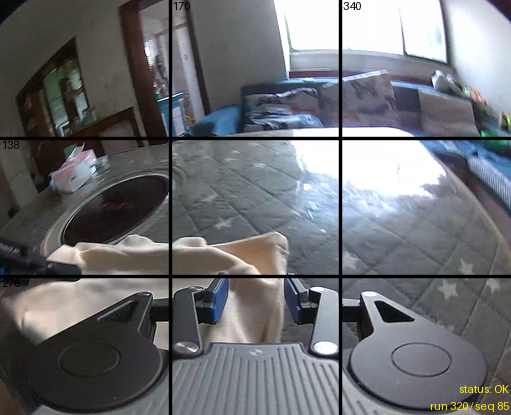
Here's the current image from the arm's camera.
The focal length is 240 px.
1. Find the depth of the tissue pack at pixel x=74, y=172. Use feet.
1.6 feet
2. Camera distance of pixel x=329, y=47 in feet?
6.7 feet
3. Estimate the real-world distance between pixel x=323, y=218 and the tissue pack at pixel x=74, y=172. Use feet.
2.0 feet
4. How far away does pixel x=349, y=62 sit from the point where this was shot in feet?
6.6 feet
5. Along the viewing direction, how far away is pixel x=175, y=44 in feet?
10.6 feet
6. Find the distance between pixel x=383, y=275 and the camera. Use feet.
0.6 feet
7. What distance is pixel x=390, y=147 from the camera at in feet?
1.3 feet
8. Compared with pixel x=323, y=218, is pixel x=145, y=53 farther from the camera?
Yes
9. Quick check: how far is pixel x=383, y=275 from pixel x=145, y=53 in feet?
9.6 feet
